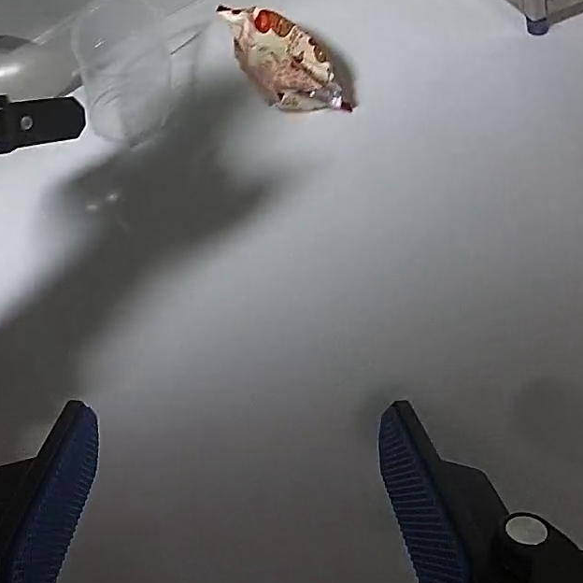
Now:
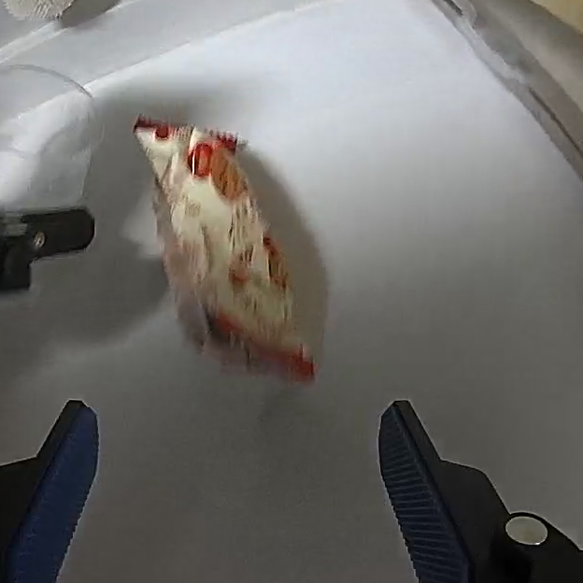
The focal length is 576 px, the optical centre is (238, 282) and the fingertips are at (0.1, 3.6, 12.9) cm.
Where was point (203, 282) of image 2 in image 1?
[276, 77]
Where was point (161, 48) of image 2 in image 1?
out of view
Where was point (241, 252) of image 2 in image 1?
[296, 54]
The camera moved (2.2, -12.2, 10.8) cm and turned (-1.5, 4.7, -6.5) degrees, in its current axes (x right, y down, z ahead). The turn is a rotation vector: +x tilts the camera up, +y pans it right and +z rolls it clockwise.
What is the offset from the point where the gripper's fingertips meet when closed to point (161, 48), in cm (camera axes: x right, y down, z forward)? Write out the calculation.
Same point in image 1: out of view, so can't triangulate
Estimated depth: about 31.3 cm
Right of the camera: about -4.5 cm
Down from the camera: about -13.7 cm
From the fingertips = (right, down, depth) - fingertips = (-4.5, -13.7, 31.3) - (0.1, 3.6, 12.9) = (-4.6, -17.3, 18.4) cm
Between the fingers? no
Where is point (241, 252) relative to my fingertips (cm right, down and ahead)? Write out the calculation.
Same point in image 1: (296, 54)
Lens distortion: too large to triangulate
Estimated depth: about 18.6 cm
Right of the camera = (x - centre x) * depth / focal length = (241 - 238) * 18.6 / 576 = 0.1 cm
Down from the camera = (y - centre y) * depth / focal length = (252 - 282) * 18.6 / 576 = -1.0 cm
From the fingertips = (right, down, depth) - fingertips = (0.1, -1.0, 18.6) - (0.1, 3.6, 12.9) = (0.0, -4.6, 5.7) cm
Between the fingers? no
